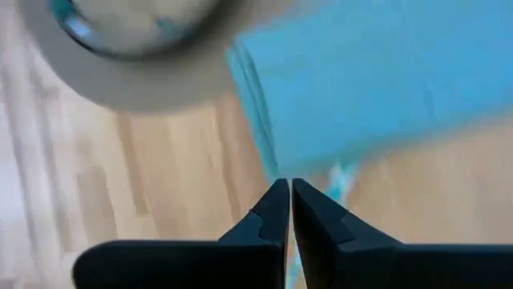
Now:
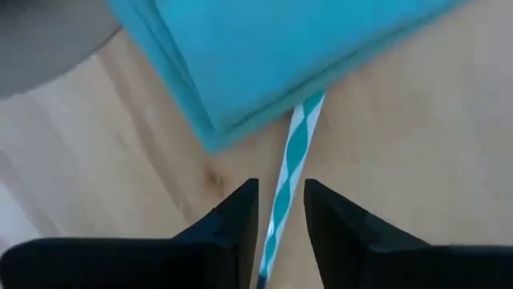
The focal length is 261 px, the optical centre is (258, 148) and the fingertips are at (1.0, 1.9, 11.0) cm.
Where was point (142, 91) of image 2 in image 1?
[234, 135]
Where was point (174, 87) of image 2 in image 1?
[257, 136]
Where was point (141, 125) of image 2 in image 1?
[226, 157]
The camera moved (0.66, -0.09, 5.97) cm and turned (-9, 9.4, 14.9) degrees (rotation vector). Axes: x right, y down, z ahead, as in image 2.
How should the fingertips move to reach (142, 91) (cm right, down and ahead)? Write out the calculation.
Match in image 1: (234, 135)
Lens distortion: small
Without the rotation = (234, 135) rotated by (9, -9.4, -14.9) degrees = (181, 105)
Parallax in x = 181 - 142 = 39 px
Pixels from centre = 181 - 258 = -77 px
Depth = (focal length * move right - pixels from centre * move ahead) / parallax = (261 * 0.66 - (-77) * 5.97) / 39 = (172.26 - (-459.69)) / 39 = 631.95 / 39 = 16.2 cm
Right of the camera = (x - centre x) * depth / focal length = (142 - 258) * 16.2 / 261 = -7.2 cm
Down from the camera = (y - centre y) * depth / focal length = (91 - 148) * 16.2 / 261 = -3.5 cm
Offset = (right, down, depth) - fingertips = (-7.2, -3.5, 16.2) - (1.0, 1.9, 11.0) = (-8.2, -5.4, 5.2) cm
Between the fingers? no
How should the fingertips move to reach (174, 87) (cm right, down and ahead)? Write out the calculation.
Match in image 1: (257, 136)
Lens distortion: small
Without the rotation = (257, 136) rotated by (9, -9.4, -14.9) degrees = (205, 101)
Parallax in x = 205 - 174 = 31 px
Pixels from centre = 205 - 258 = -53 px
Depth = (focal length * move right - pixels from centre * move ahead) / parallax = (261 * 0.66 - (-53) * 5.97) / 31 = (172.26 - (-316.41)) / 31 = 488.67 / 31 = 15.8 cm
Right of the camera = (x - centre x) * depth / focal length = (174 - 258) * 15.8 / 261 = -5.1 cm
Down from the camera = (y - centre y) * depth / focal length = (87 - 148) * 15.8 / 261 = -3.7 cm
Offset = (right, down, depth) - fingertips = (-5.1, -3.7, 15.8) - (1.0, 1.9, 11.0) = (-6.1, -5.6, 4.8) cm
Between the fingers? no
